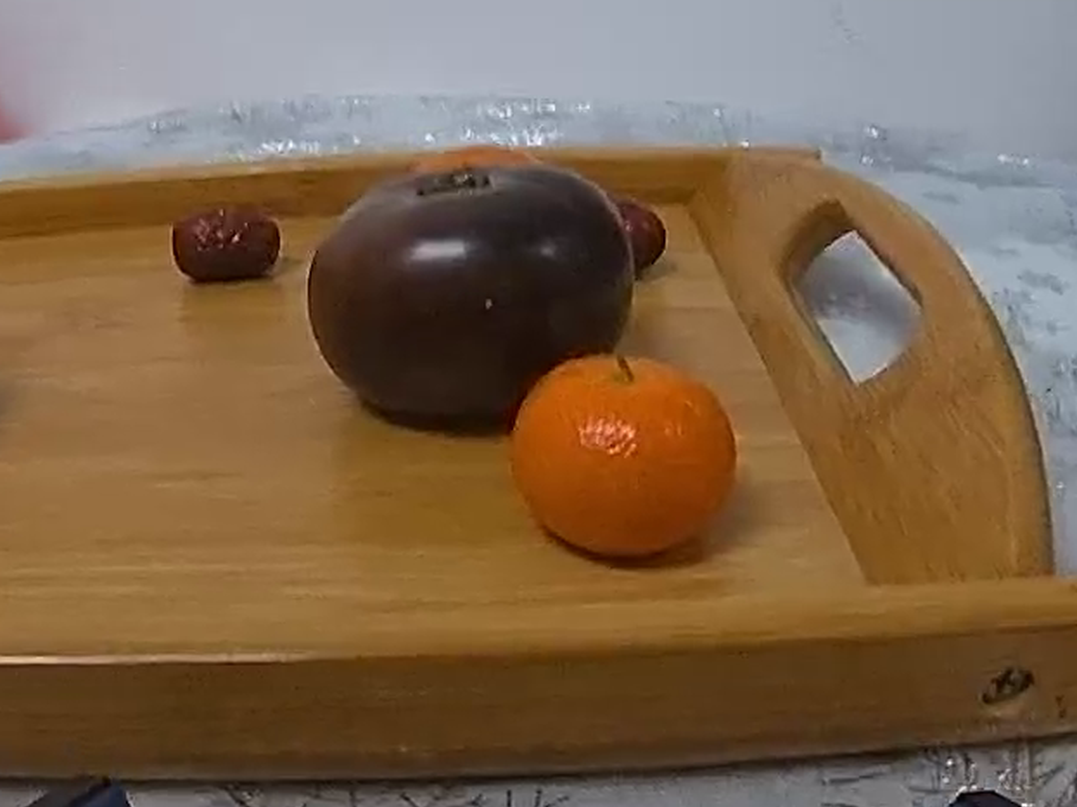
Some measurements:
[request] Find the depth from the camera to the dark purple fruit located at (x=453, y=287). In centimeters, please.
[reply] approx. 24.1 cm
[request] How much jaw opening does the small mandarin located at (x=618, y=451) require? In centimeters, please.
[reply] approx. 3.8 cm
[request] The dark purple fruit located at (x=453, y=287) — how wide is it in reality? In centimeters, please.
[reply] approx. 6.5 cm
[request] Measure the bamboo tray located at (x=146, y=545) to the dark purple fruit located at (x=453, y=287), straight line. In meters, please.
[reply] approx. 0.075 m
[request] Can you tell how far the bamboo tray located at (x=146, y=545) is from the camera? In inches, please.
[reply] approx. 8.9 in
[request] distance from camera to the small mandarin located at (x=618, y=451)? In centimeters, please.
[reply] approx. 20.7 cm
